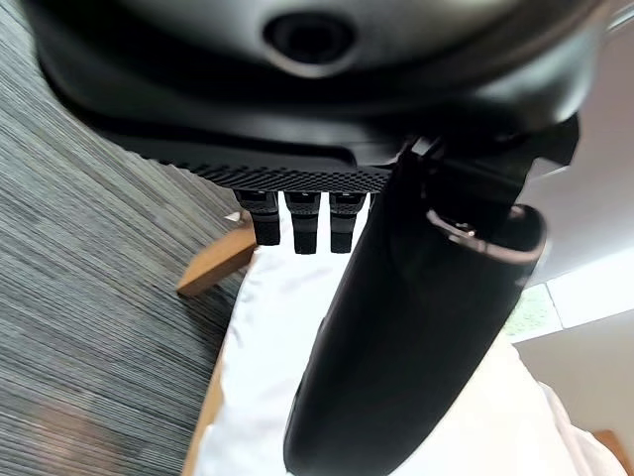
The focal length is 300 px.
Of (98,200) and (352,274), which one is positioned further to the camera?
(98,200)

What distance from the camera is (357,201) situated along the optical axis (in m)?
0.13

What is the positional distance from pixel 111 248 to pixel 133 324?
187 mm

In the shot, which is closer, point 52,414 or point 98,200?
point 52,414

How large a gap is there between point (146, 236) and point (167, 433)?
18.88 inches

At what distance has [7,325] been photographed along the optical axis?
514mm

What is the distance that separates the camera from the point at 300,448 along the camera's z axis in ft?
0.26

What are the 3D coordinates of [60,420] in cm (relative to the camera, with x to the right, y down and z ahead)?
(-48.3, 30.6, 53.0)

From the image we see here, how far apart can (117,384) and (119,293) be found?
0.20m

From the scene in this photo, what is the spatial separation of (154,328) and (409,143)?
0.84 m

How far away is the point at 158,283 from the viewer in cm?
78.0

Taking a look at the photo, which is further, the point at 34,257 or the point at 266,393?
the point at 34,257

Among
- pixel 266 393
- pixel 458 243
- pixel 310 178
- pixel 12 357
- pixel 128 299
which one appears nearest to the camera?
pixel 458 243

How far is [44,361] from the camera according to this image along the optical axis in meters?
0.54

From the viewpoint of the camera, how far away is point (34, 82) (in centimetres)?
67.4

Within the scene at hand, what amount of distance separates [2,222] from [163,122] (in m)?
0.78

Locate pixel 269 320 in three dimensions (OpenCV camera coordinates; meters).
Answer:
(-0.064, 0.074, 0.313)

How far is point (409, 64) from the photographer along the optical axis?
0.04 metres

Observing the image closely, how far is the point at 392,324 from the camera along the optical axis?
0.06m

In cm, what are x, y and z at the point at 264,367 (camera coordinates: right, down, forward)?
(-6.2, 10.9, 27.9)

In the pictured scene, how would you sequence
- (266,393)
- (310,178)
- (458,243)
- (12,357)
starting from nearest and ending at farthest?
1. (458,243)
2. (310,178)
3. (266,393)
4. (12,357)

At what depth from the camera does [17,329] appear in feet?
1.72

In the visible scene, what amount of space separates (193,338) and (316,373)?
84.7cm
